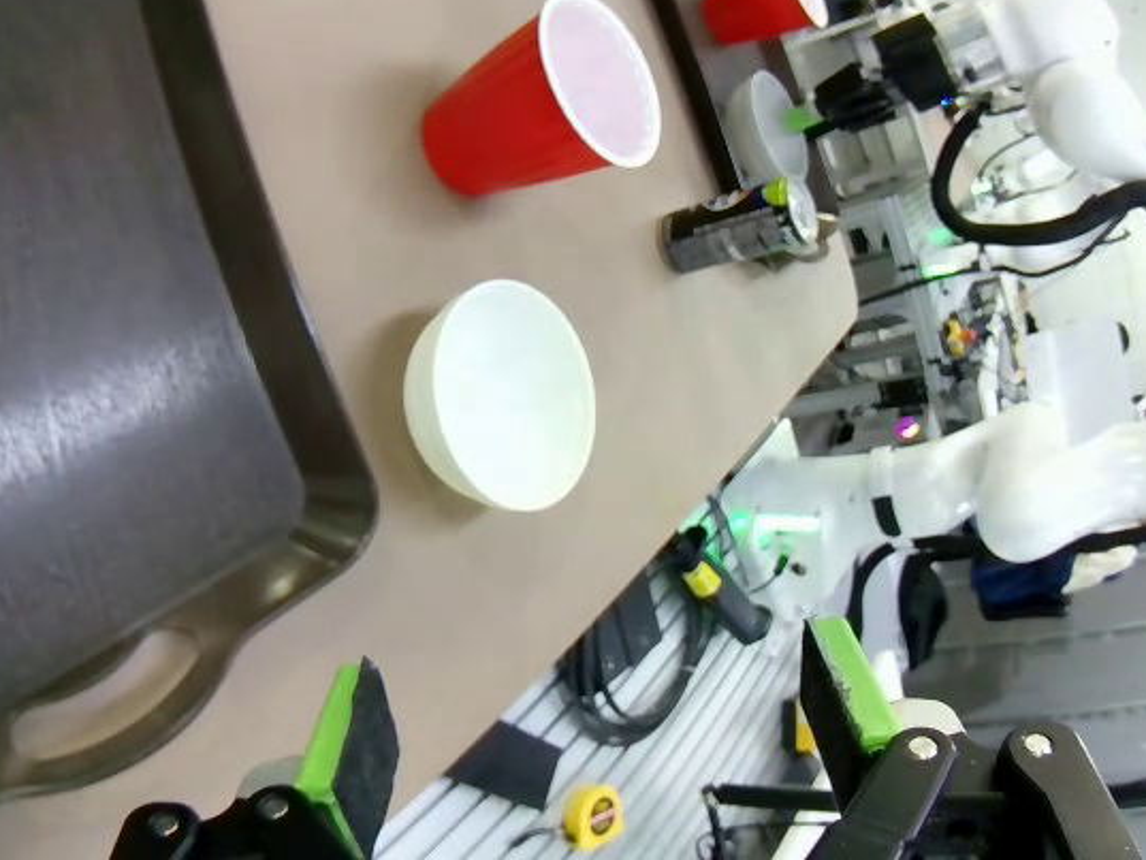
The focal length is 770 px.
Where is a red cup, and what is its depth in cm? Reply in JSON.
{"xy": [530, 101], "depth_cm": 35.1}
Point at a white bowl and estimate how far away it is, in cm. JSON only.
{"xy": [502, 395], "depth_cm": 37.3}
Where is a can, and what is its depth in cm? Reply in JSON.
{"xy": [743, 229], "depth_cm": 54.7}
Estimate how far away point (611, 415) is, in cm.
50.7
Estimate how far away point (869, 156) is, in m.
2.598
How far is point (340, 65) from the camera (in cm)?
37.4
